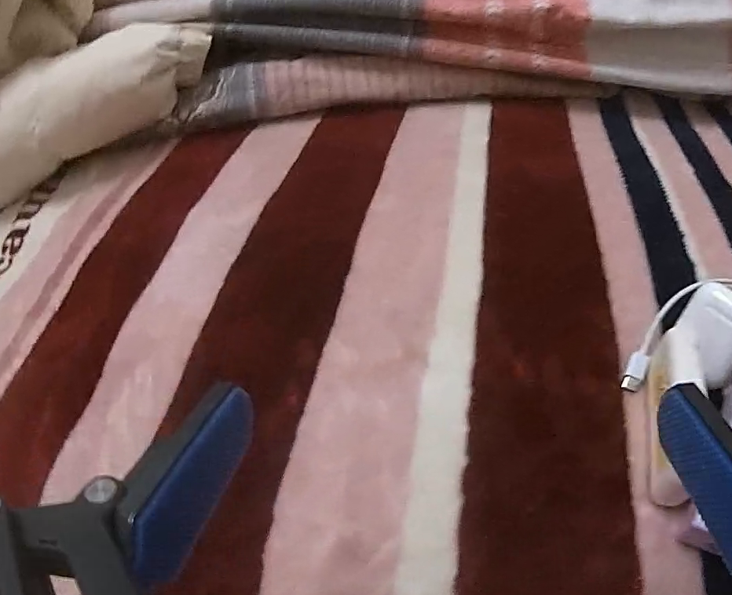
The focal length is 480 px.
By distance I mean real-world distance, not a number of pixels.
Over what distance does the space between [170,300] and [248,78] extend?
0.762 ft

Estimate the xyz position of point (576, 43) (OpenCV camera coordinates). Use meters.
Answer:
(0.186, -0.232, 0.365)

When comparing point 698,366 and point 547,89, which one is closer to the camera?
point 698,366

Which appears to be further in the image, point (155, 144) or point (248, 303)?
point (155, 144)

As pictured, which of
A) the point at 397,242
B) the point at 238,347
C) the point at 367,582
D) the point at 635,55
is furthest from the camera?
the point at 635,55

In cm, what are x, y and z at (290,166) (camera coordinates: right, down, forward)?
(-6.1, -10.1, 36.4)

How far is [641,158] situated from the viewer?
341 millimetres

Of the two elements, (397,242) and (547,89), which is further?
(547,89)

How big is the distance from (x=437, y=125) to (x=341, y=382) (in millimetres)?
254

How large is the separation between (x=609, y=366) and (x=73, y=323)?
1.065ft

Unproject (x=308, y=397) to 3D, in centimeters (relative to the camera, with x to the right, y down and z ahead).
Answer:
(-2.9, 4.9, 23.2)

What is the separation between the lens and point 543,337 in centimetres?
23.8

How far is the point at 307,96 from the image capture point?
40.4cm

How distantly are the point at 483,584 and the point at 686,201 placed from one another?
0.303 meters

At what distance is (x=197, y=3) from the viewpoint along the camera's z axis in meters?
0.389

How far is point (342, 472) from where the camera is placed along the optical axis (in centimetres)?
20.4

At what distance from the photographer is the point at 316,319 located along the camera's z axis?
26.3 cm

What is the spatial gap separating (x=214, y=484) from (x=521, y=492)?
0.140 meters

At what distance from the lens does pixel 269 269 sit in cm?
29.1

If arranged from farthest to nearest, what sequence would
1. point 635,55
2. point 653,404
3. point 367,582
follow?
point 635,55, point 653,404, point 367,582

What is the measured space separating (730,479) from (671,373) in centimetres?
14.0

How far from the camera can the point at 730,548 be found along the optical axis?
0.201 feet

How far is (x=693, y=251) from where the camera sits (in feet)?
0.865
